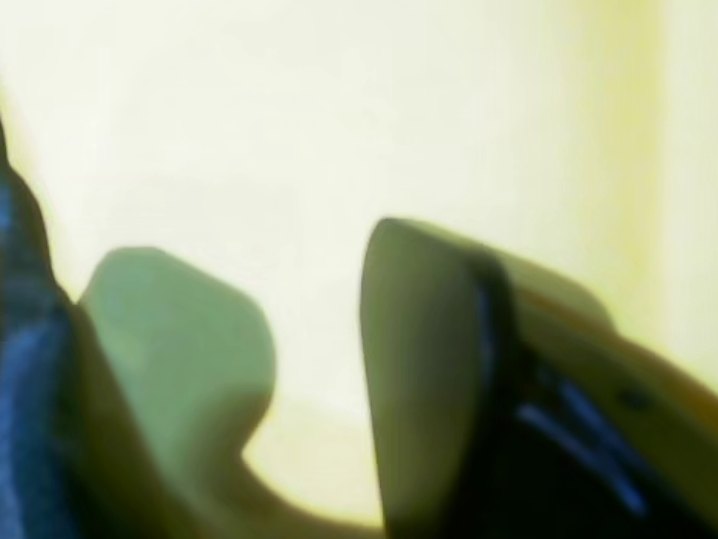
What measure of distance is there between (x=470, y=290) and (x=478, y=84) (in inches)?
1.84

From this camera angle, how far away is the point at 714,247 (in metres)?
0.117

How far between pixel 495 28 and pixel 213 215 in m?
0.048

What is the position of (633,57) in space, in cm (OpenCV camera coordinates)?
(3.4, -2.8, 12.2)

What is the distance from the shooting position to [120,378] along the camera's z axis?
4.95 inches

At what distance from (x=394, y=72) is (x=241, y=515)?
2.69 inches

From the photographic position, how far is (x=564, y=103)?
0.123 metres

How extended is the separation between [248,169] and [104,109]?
2.8 cm

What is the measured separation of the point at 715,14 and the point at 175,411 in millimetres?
90

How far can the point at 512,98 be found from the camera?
0.124 metres

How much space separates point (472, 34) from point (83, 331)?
0.238 ft

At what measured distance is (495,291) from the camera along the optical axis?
87mm

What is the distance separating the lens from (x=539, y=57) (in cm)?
12.4

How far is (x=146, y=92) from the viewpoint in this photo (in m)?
0.134

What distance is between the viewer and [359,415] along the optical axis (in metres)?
0.121

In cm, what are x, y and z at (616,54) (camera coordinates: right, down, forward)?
(3.2, -2.8, 12.3)

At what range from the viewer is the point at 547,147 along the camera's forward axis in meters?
0.122

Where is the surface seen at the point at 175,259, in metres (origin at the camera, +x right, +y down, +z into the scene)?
(-0.029, -0.002, 0.128)
